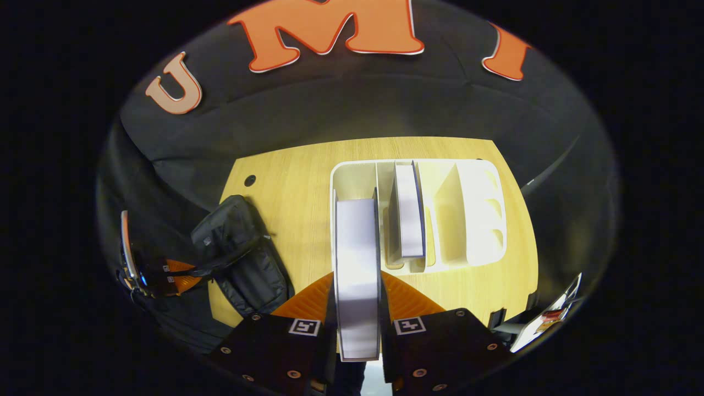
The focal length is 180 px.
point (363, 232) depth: 134 mm
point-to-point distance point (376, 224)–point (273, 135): 567 mm
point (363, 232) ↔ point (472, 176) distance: 300 mm
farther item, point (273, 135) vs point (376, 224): point (273, 135)
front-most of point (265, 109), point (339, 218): point (339, 218)
